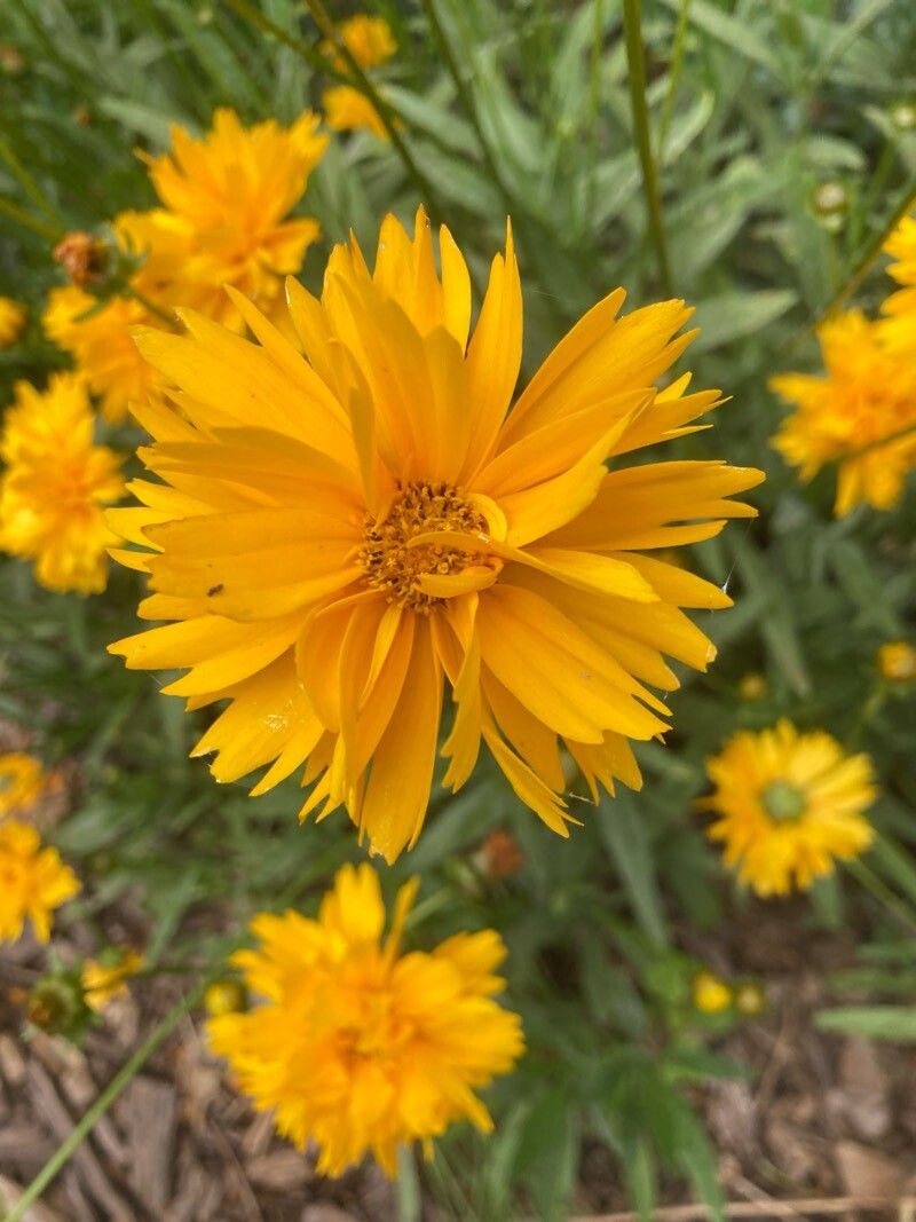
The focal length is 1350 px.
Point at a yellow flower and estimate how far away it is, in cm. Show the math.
Pixel: (423, 535)
Opposite edges: (115, 526), (745, 515)
Apparent size = sqrt((745 - 115)**2 + (526 - 515)**2) = 630 px
True size ~ 5.4 cm
Depth = focal length * true size / apparent size = 1350 * 5.4 / 630 = 11.6 cm
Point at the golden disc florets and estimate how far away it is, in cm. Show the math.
Pixel: (420, 557)
Opposite edges: (381, 588), (460, 490)
Apparent size = sqrt((460 - 381)**2 + (588 - 490)**2) = 126 px
True size ~ 1.1 cm
Depth = focal length * true size / apparent size = 1350 * 1.1 / 126 = 11.8 cm
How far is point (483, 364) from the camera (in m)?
0.116
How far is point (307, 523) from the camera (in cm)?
11.6
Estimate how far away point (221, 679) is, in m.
0.115
